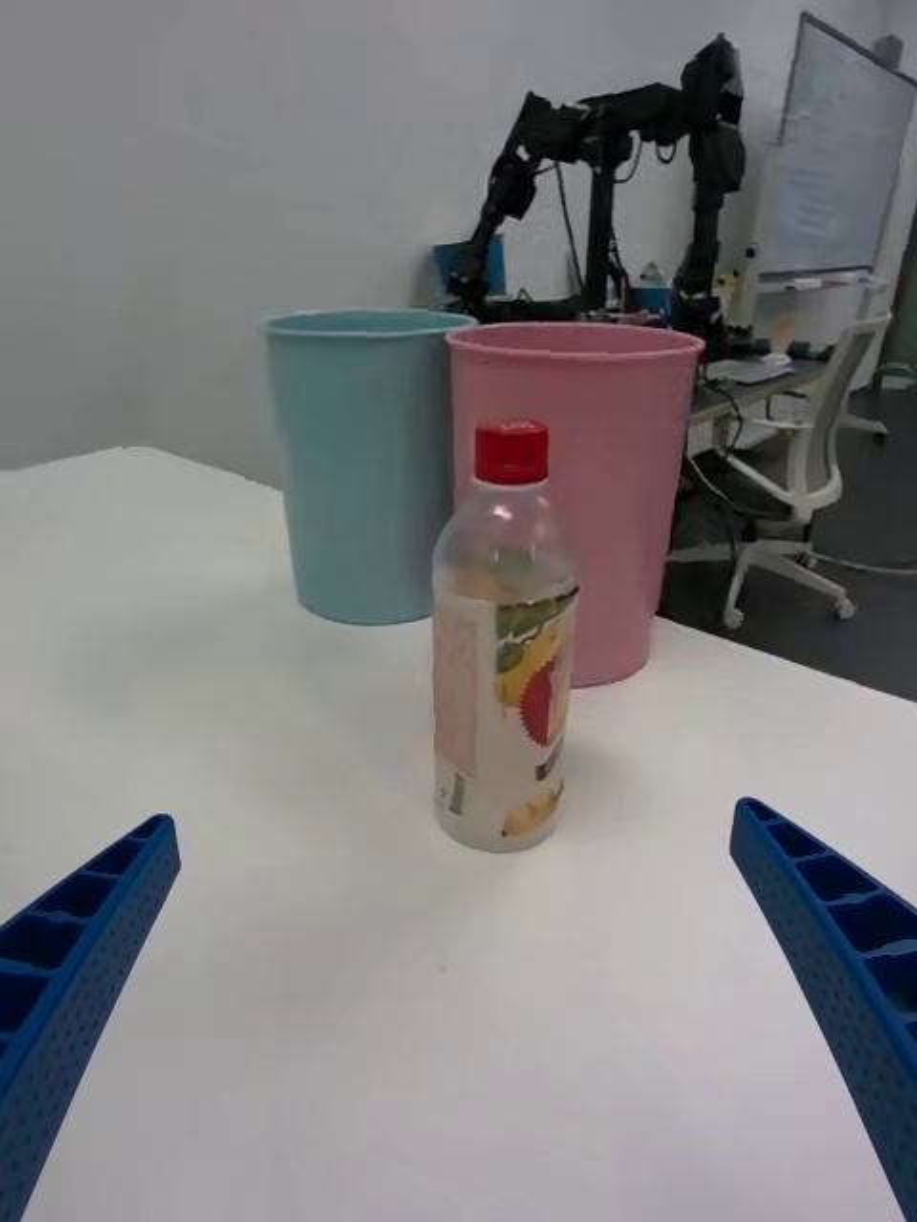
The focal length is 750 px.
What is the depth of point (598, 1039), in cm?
28.8
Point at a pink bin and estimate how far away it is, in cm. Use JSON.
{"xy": [583, 487], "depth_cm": 44.5}
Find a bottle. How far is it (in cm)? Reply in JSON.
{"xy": [501, 640], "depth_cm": 32.5}
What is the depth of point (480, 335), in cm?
52.8
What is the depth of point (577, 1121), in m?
0.260
